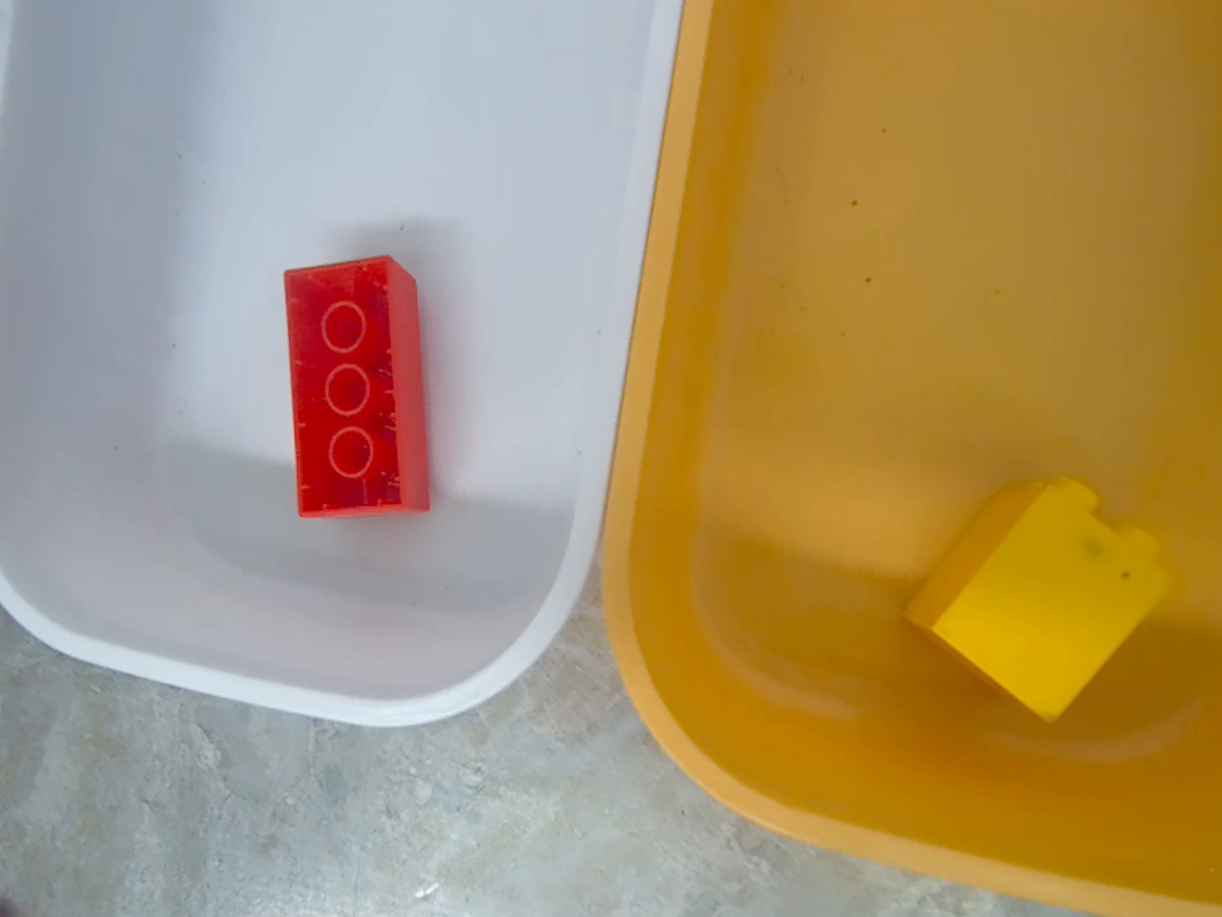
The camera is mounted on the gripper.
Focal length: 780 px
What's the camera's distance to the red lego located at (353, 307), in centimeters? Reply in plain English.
The distance from the camera to the red lego located at (353, 307) is 21.3 cm.
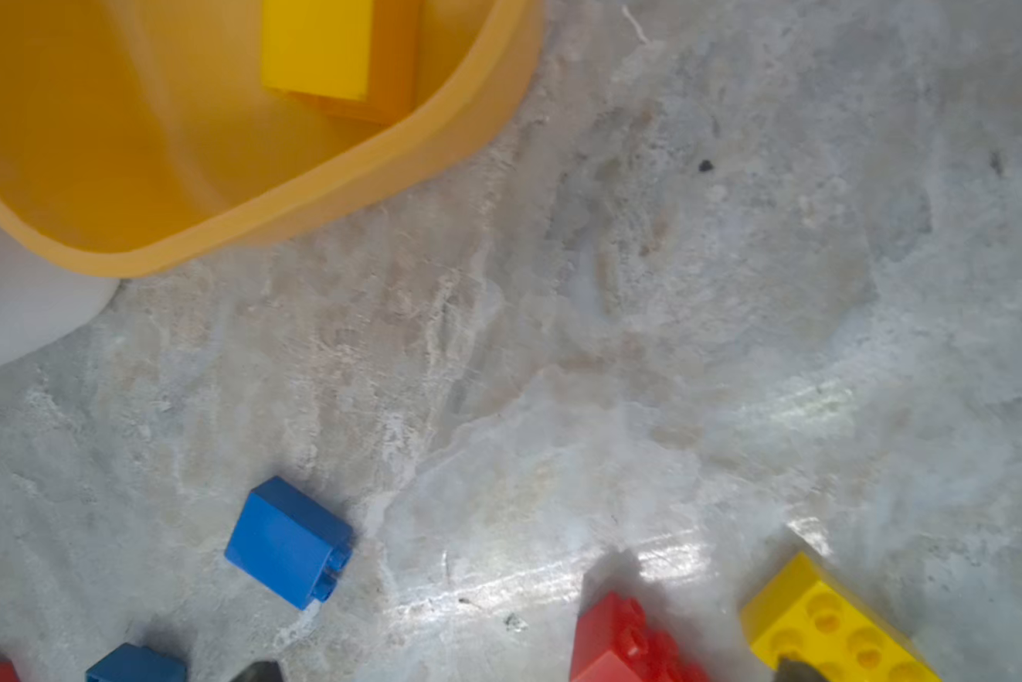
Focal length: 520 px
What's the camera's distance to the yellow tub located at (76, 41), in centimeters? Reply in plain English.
The distance from the camera to the yellow tub located at (76, 41) is 16.3 cm.
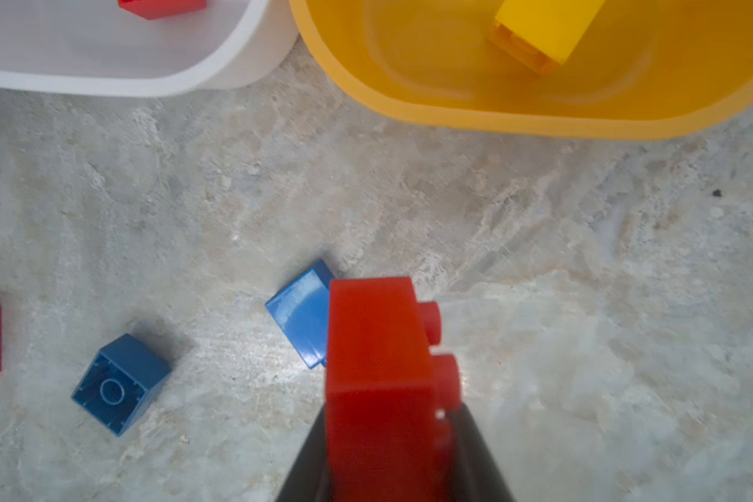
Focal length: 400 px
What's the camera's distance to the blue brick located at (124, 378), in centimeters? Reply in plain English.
The distance from the camera to the blue brick located at (124, 378) is 20.7 cm.
